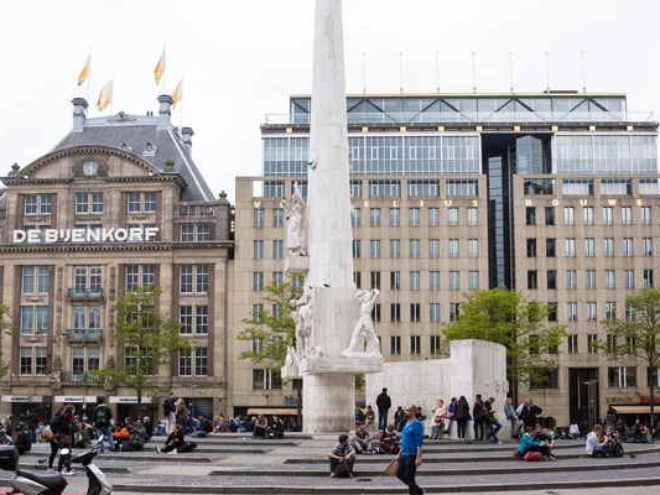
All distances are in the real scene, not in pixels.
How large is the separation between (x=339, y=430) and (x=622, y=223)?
52886 millimetres

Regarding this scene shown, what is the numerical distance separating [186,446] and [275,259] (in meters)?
50.2

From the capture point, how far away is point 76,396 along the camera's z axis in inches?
2915

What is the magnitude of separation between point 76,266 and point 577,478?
60.5 metres

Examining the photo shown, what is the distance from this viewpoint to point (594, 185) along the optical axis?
260ft

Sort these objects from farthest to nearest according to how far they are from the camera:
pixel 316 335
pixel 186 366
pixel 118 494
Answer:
pixel 186 366
pixel 316 335
pixel 118 494

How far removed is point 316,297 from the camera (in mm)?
31331

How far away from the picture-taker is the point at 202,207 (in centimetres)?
7731

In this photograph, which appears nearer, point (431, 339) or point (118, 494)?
point (118, 494)

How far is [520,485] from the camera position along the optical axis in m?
19.3

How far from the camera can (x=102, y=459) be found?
26065 millimetres

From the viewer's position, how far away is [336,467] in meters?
21.3

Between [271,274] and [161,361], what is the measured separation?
12217 millimetres

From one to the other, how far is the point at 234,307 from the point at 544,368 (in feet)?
78.2

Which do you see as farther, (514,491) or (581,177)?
(581,177)

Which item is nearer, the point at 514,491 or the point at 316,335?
the point at 514,491

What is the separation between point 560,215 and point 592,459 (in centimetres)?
5462

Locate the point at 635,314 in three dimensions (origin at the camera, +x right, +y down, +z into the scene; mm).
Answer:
(23396, 5163, 76433)

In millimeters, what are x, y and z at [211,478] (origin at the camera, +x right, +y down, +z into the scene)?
(-2537, 4928, 21374)

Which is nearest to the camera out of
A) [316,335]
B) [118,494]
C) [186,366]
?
[118,494]

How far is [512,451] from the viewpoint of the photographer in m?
26.8

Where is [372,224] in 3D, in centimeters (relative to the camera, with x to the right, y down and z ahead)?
(332, -181, 7886)

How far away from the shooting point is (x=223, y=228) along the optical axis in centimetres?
7698
